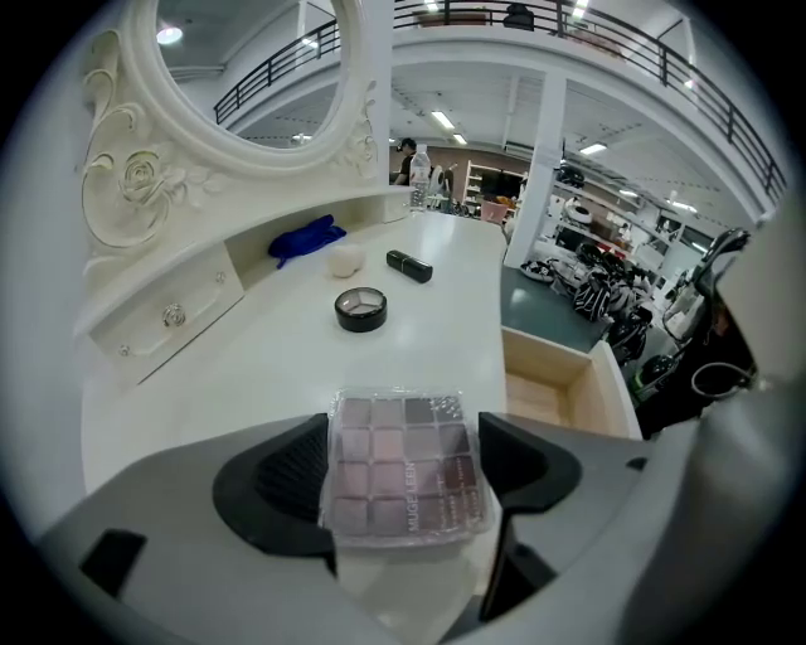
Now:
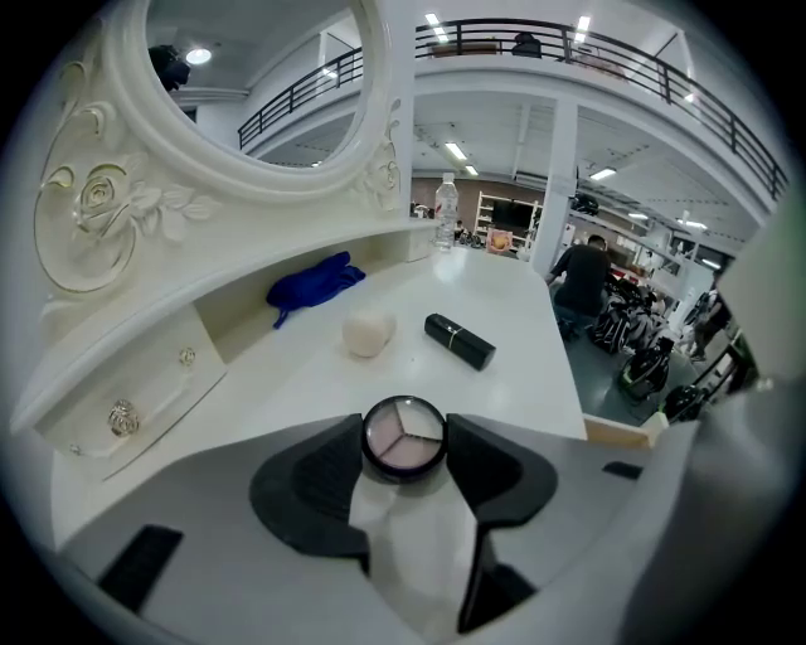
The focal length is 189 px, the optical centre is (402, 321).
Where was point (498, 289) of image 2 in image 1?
[456, 241]
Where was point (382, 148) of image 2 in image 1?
[359, 125]
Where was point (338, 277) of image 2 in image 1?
[324, 234]
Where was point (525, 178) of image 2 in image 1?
[515, 148]
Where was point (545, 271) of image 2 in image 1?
[529, 240]
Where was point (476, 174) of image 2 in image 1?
[465, 143]
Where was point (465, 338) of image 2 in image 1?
[411, 262]
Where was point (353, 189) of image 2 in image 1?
[334, 162]
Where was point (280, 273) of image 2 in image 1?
[278, 232]
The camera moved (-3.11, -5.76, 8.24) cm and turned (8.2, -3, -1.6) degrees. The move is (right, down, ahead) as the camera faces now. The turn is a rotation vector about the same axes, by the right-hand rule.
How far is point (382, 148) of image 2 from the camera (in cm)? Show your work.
Same point in image 1: (359, 125)
Lens distortion: too large to triangulate
Depth ≈ 35.6 cm
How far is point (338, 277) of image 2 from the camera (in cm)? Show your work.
Same point in image 1: (324, 234)
Lens distortion: too large to triangulate
Depth ≈ 29.2 cm
